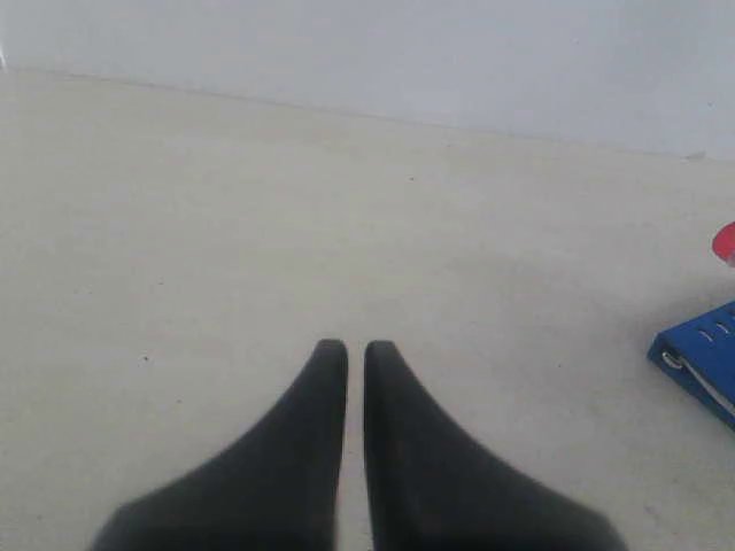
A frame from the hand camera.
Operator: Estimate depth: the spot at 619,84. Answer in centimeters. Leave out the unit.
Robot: 62.4
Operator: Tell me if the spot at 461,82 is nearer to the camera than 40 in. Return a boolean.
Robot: True
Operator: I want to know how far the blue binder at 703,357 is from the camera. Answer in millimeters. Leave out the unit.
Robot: 364
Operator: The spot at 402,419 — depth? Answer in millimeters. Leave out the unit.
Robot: 81
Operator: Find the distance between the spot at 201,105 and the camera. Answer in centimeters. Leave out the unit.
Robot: 65.5
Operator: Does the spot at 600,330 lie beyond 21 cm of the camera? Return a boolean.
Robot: True
